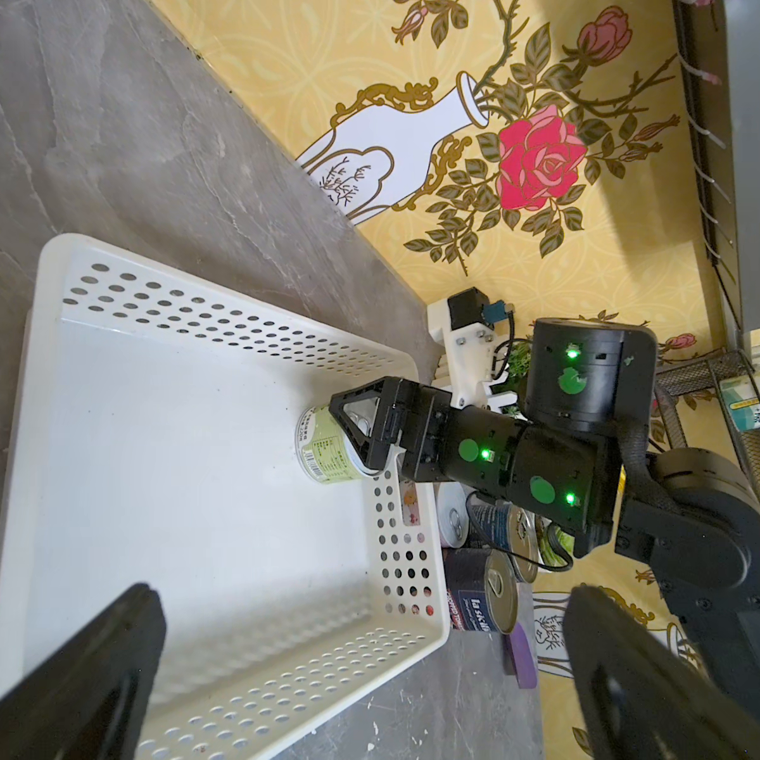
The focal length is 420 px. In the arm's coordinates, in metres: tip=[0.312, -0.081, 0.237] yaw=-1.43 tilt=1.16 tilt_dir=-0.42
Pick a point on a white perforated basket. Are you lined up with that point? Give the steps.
White perforated basket: at (161, 489)
Where the gripper would land, going straight down: (25, 587)
Error right in the image ~ 0.066 m
Error up in the image ~ 0.056 m
Image right, in the arm's axes = (cos(yaw), sin(yaw)) = (cos(-1.43), sin(-1.43)) = (0.140, -0.990)
Image up, in the arm's axes = (-sin(yaw), cos(yaw)) = (0.990, 0.140)
Move = error right * image right + error up * image up = 0.066 * (0.140, -0.990) + 0.056 * (0.990, 0.140) = (0.065, -0.058) m
Goal = tip + move = (0.312, -0.081) + (0.065, -0.058) = (0.377, -0.139) m
Distance to move = sqrt(0.065**2 + (-0.058)**2) = 0.087 m
Lined up (within 0.02 m)? 0.087 >= 0.02, so no
